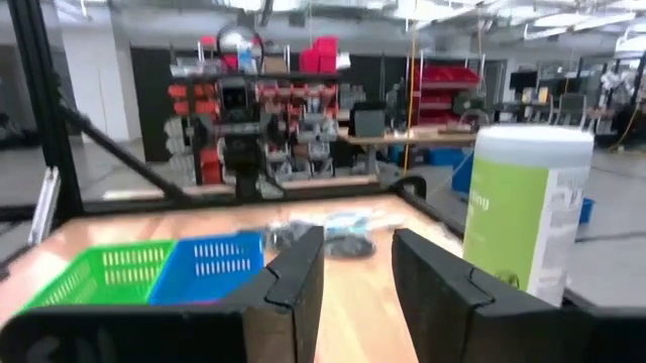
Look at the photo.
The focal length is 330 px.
Say whether pixel [85, 65] sits closer to the lens than pixel [452, 201] does. Answer yes or no.
=> no
For this image, is pixel [277, 34] less than 11 m away from the camera? Answer yes or no.
=> yes
Who's closer to the camera, pixel [560, 66] or pixel [403, 91]?
=> Pixel [403, 91], it seems.
